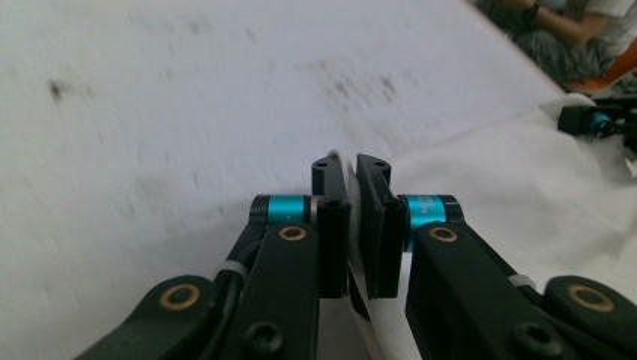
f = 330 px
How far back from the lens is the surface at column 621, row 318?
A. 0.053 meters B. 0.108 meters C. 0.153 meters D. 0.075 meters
A
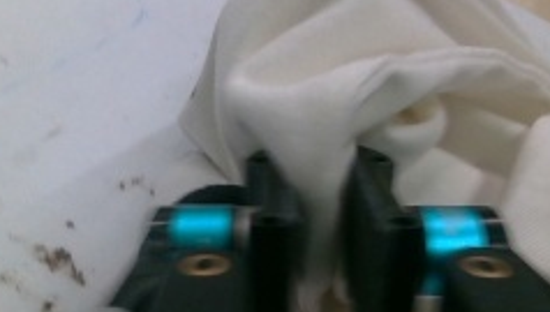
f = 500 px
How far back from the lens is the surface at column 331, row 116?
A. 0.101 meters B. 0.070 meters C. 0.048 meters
A
